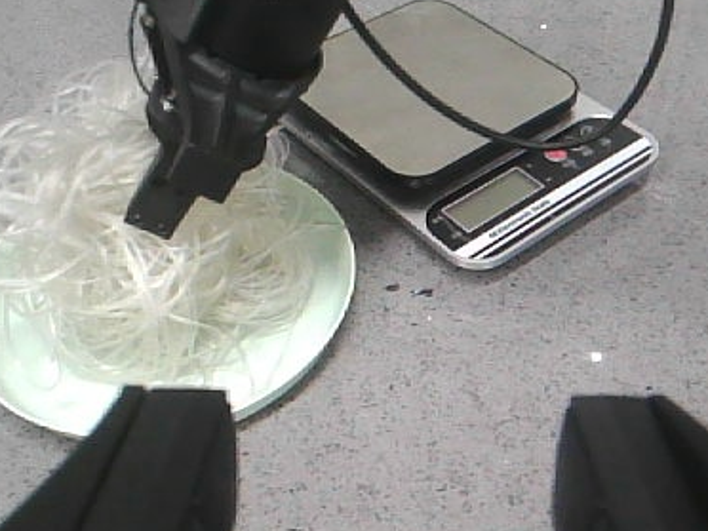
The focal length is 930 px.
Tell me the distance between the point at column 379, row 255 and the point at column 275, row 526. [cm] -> 15.5
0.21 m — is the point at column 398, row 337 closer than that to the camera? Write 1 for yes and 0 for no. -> 0
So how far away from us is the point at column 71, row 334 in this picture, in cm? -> 39.9
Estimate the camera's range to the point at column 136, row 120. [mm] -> 412
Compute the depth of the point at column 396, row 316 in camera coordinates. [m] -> 0.448
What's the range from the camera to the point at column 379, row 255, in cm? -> 47.7
